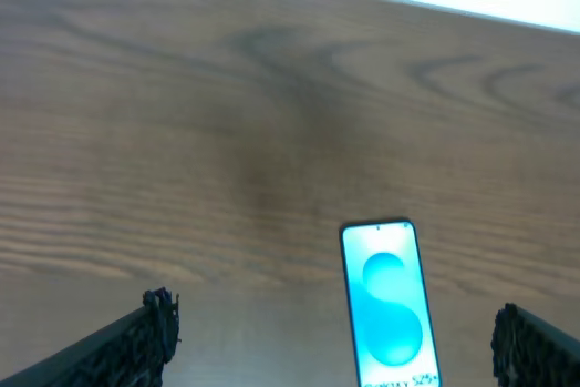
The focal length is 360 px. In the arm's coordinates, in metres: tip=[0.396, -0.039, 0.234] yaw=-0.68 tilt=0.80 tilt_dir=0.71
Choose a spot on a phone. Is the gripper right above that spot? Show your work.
Phone: at (387, 298)
Going straight down, the gripper lands at: (282, 322)
Gap right in the image ≈ 0.095 m
Gap up in the image ≈ 0.022 m
Image right, in the arm's axes = (cos(yaw), sin(yaw)) = (cos(-0.68), sin(-0.68)) = (0.778, -0.629)
Image up, in the arm's axes = (-sin(yaw), cos(yaw)) = (0.629, 0.778)
Move = gap right × image right + gap up × image up = 0.095 × (0.778, -0.629) + 0.022 × (0.629, 0.778) = (0.088, -0.043) m
Target = tip + move = (0.396, -0.039) + (0.088, -0.043) = (0.484, -0.082) m
Length of the move = √(0.088² + (-0.043)²) = 0.098 m
Lined up (within 0.02 m)? 0.098 ≥ 0.02, so no
